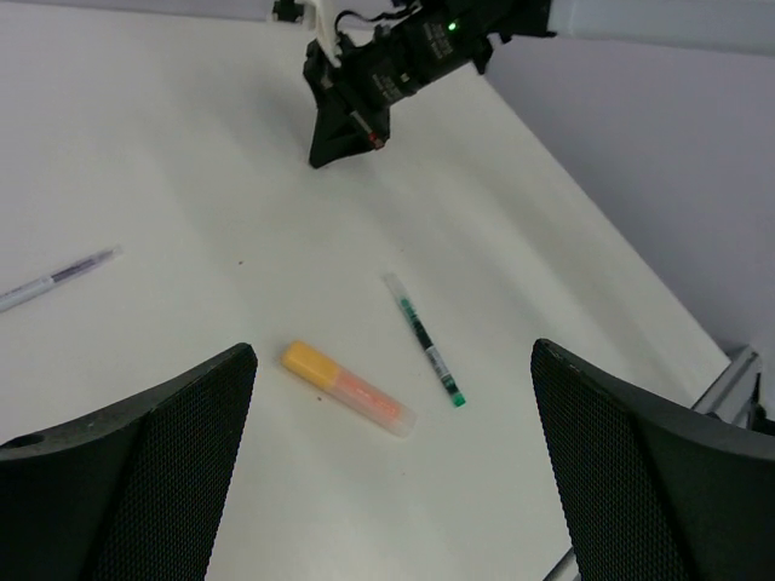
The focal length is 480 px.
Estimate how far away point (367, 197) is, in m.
0.524
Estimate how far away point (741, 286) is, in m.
0.675
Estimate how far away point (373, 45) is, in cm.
39.7
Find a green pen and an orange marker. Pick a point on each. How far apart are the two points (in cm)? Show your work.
Green pen: at (400, 293), depth ~ 46.6 cm
Orange marker: at (303, 360), depth ~ 36.7 cm
Offset in the image plane ~ 9.2 cm
Depth offset = 46.6 - 36.7 = 9.9 cm
Distance = sqrt(offset in the image plane**2 + depth offset**2) = sqrt(9.2**2 + 9.9**2) = 13.5 cm
